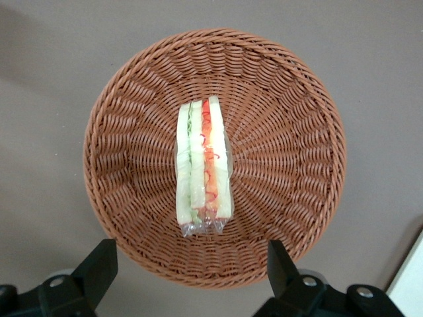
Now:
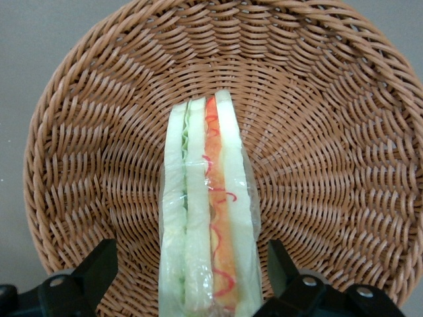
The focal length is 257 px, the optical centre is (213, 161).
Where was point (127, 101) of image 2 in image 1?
[149, 101]
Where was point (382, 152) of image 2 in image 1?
[313, 138]
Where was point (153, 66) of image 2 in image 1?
[168, 78]
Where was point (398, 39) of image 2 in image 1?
[328, 67]
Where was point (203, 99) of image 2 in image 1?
[200, 101]
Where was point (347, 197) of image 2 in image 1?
[294, 169]
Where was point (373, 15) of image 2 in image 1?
[312, 51]
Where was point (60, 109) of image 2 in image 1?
[110, 105]
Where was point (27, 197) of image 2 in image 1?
[85, 160]
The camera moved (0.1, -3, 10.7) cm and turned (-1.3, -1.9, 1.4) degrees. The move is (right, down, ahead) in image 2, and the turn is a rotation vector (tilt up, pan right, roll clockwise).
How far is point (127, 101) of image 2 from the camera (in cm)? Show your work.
Match in image 1: (149, 101)
Lens distortion: small
Without the rotation = (149, 101) rotated by (1.3, 1.9, -1.4) degrees = (156, 97)
Disparity in x = 156 - 127 = 29 px
Pixels from centre = 156 - 213 = -57 px
Depth = (focal length * move right - pixels from centre * move ahead) / disparity = (257 * 0.1 - (-57) * 10.7) / 29 = (25.7 - (-609.9)) / 29 = 635.6 / 29 = 21.9 cm
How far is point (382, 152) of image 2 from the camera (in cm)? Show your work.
Match in image 1: (313, 138)
Lens distortion: small
Without the rotation = (313, 138) rotated by (1.3, 1.9, -1.4) degrees = (323, 129)
Disparity in x = 323 - 382 = -59 px
Pixels from centre = 323 - 213 = 110 px
Depth = (focal length * move right - pixels from centre * move ahead) / disparity = (257 * 0.1 - 110 * 10.7) / (-59) = (25.7 - 1177) / (-59) = -1151.3 / (-59) = 19.5 cm
